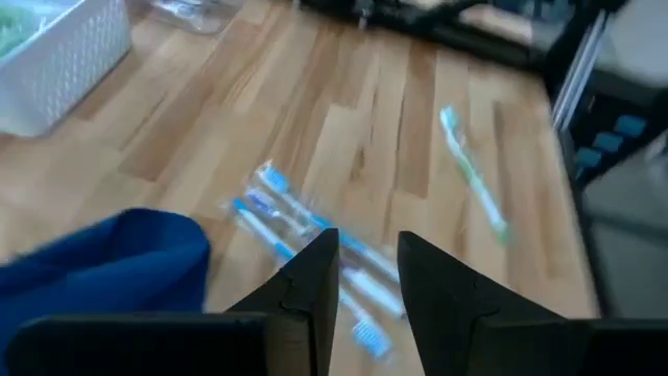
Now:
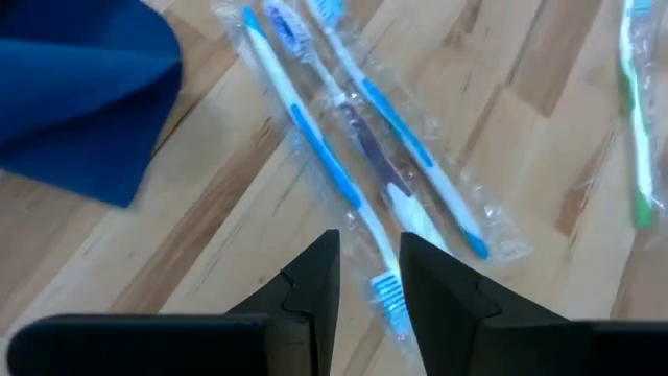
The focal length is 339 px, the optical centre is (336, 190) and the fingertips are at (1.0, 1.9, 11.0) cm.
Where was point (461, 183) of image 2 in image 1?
[388, 253]
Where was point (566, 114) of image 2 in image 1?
[435, 194]
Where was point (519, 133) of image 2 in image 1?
[411, 213]
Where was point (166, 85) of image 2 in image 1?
[204, 258]
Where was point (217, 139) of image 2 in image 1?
[238, 276]
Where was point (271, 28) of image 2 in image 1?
[253, 205]
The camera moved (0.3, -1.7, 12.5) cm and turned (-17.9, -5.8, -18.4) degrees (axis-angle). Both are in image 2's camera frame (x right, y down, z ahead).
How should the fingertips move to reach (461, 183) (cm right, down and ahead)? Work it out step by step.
Same point in image 1: (388, 253)
Lens distortion: small
With the camera's turn undone = (388, 253) rotated by (17.9, 5.8, 18.4) degrees = (416, 167)
Disparity in x = 416 - 461 = -45 px
Pixels from centre = 416 - 336 = 80 px
Depth = (focal length · move right - pixels from centre · move ahead) / disparity = (339 · 0.3 - 80 · 12.5) / (-45) = (101.7 - 1000) / (-45) = -898.3 / (-45) = 20.0 cm
Right of the camera = (x - centre x) · depth / focal length = (461 - 336) · 20.0 / 339 = 7.4 cm
Down from the camera = (y - centre y) · depth / focal length = (183 - 190) · 20.0 / 339 = -0.4 cm
Offset = (right, down, depth) - fingertips = (7.4, -0.4, 20.0) - (1.0, 1.9, 11.0) = (6.4, -2.3, 9.0) cm
Would closing now pinch that exact spot? no
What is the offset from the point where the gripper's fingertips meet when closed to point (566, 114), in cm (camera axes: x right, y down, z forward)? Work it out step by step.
Same point in image 1: (435, 194)
Lens distortion: small
With the camera's turn undone = (435, 194) rotated by (17.9, 5.8, 18.4) degrees = (488, 125)
Disparity in x = 488 - 566 = -78 px
Pixels from centre = 488 - 336 = 152 px
Depth = (focal length · move right - pixels from centre · move ahead) / disparity = (339 · 0.3 - 152 · 12.5) / (-78) = (101.7 - 1900) / (-78) = -1798.3 / (-78) = 23.1 cm
Right of the camera ≈ 15.9 cm
Down from the camera ≈ -5.3 cm
Offset = (right, down, depth) - fingertips = (15.9, -5.3, 23.1) - (1.0, 1.9, 11.0) = (14.9, -7.2, 12.1) cm
Would closing now pinch that exact spot? no
